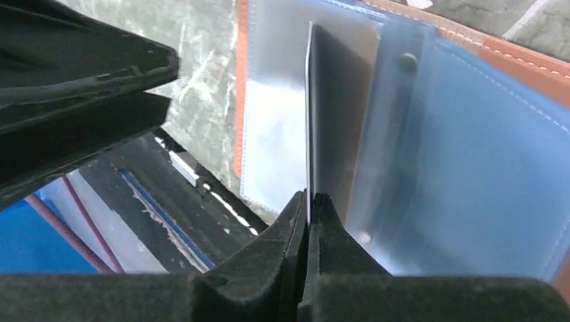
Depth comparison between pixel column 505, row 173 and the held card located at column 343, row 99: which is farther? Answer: the held card located at column 343, row 99
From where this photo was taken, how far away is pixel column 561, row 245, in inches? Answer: 4.3 inches
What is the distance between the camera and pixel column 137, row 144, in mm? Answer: 314 millimeters
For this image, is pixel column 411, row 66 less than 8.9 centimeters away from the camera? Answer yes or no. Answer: no
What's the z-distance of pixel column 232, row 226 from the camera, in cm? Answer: 25.4 centimeters
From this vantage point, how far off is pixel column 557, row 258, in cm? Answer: 11.2 centimeters
